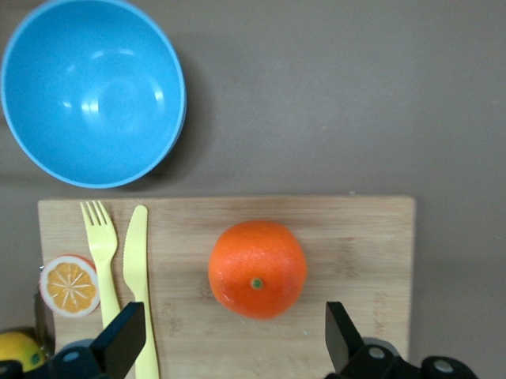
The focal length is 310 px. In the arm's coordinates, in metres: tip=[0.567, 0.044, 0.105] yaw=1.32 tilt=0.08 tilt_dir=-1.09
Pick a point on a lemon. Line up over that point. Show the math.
Lemon: pixel (16, 347)
Spot straight below the gripper: (245, 272)
Error right in the image ≈ -0.211 m
Error up in the image ≈ -0.087 m
Image right, in the arm's axes = (cos(yaw), sin(yaw)) = (cos(1.32), sin(1.32)) = (0.248, 0.969)
Image up, in the arm's axes = (-sin(yaw), cos(yaw)) = (-0.969, 0.248)
Move = error right * image right + error up * image up = -0.211 * (0.248, 0.969) + (-0.087) * (-0.969, 0.248) = (0.032, -0.226) m
Target = tip + move = (0.567, 0.044) + (0.032, -0.226) = (0.599, -0.182) m
Distance to move = sqrt(0.032^2 + (-0.226)^2) = 0.228 m
Lined up before moving (within 0.02 m)? 0.228 >= 0.02, so no
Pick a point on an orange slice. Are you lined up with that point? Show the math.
Orange slice: pixel (69, 285)
Spot straight below the gripper: (245, 272)
Error right in the image ≈ -0.164 m
Error up in the image ≈ -0.034 m
Image right, in the arm's axes = (cos(yaw), sin(yaw)) = (cos(1.32), sin(1.32)) = (0.248, 0.969)
Image up, in the arm's axes = (-sin(yaw), cos(yaw)) = (-0.969, 0.248)
Move = error right * image right + error up * image up = -0.164 * (0.248, 0.969) + (-0.034) * (-0.969, 0.248) = (-0.008, -0.167) m
Target = tip + move = (0.567, 0.044) + (-0.008, -0.167) = (0.559, -0.123) m
Distance to move = sqrt((-0.008)^2 + (-0.167)^2) = 0.167 m
Lined up (within 0.02 m)? 0.167 >= 0.02, so no
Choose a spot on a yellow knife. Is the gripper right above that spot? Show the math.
Yellow knife: pixel (136, 269)
Spot straight below the gripper: (245, 272)
Error right in the image ≈ -0.102 m
Error up in the image ≈ -0.019 m
Image right, in the arm's axes = (cos(yaw), sin(yaw)) = (cos(1.32), sin(1.32)) = (0.248, 0.969)
Image up, in the arm's axes = (-sin(yaw), cos(yaw)) = (-0.969, 0.248)
Move = error right * image right + error up * image up = -0.102 * (0.248, 0.969) + (-0.019) * (-0.969, 0.248) = (-0.007, -0.104) m
Target = tip + move = (0.567, 0.044) + (-0.007, -0.104) = (0.560, -0.060) m
Distance to move = sqrt((-0.007)^2 + (-0.104)^2) = 0.104 m
Lined up (within 0.02 m)? 0.104 >= 0.02, so no
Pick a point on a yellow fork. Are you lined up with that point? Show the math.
Yellow fork: pixel (99, 238)
Spot straight below the gripper: (245, 272)
Error right in the image ≈ -0.133 m
Error up in the image ≈ 0.010 m
Image right, in the arm's axes = (cos(yaw), sin(yaw)) = (cos(1.32), sin(1.32)) = (0.248, 0.969)
Image up, in the arm's axes = (-sin(yaw), cos(yaw)) = (-0.969, 0.248)
Move = error right * image right + error up * image up = -0.133 * (0.248, 0.969) + 0.010 * (-0.969, 0.248) = (-0.043, -0.126) m
Target = tip + move = (0.567, 0.044) + (-0.043, -0.126) = (0.524, -0.082) m
Distance to move = sqrt((-0.043)^2 + (-0.126)^2) = 0.133 m
Lined up (within 0.02 m)? 0.133 >= 0.02, so no
